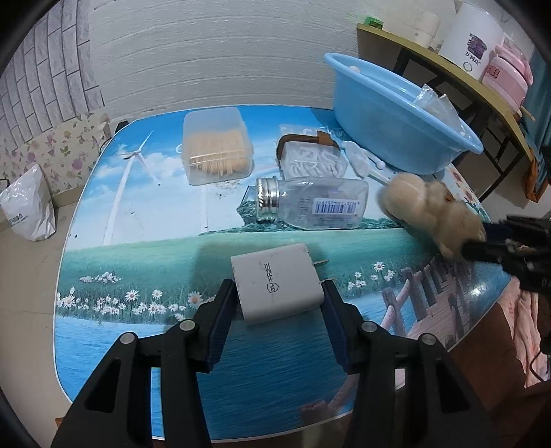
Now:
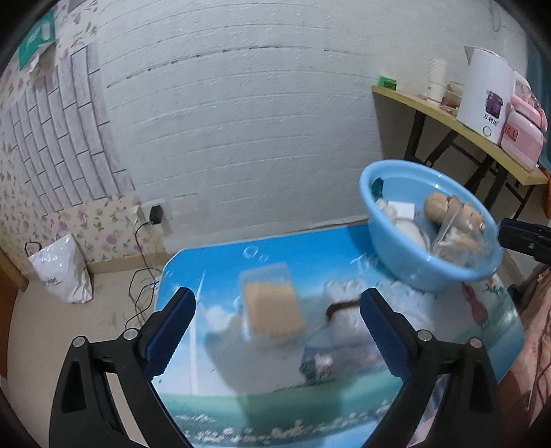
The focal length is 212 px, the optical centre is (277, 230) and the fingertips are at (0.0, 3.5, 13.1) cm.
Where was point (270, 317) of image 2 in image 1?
[209, 148]
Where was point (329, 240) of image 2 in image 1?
[290, 112]
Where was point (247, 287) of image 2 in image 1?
[190, 125]
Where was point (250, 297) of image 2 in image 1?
[191, 133]
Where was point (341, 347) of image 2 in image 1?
[292, 180]
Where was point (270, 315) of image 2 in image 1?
[210, 146]
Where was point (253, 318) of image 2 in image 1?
[189, 149]
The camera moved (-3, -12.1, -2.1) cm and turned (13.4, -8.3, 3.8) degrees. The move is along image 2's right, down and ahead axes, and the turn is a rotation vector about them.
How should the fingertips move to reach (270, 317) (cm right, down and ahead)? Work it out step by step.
Match in image 1: (209, 148)
Lens distortion: too large to triangulate
Estimated depth ≈ 22.2 cm
Right of the camera ≈ -0.8 cm
Down from the camera ≈ 9.7 cm
From the fingertips = (right, down, depth) - fingertips = (-0.8, 9.7, 22.2) - (0.0, 3.5, 13.1) = (-0.8, 6.2, 9.1) cm
Between the fingers? no
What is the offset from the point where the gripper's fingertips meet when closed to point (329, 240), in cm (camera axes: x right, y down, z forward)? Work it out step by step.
Match in image 1: (290, 112)
Lens distortion: too large to triangulate
Estimated depth ≈ 31.8 cm
Right of the camera ≈ 8.0 cm
Down from the camera ≈ 1.5 cm
From the fingertips = (right, down, depth) - fingertips = (8.0, 1.5, 31.8) - (0.0, 3.5, 13.1) = (8.0, -2.0, 18.7) cm
Between the fingers? no
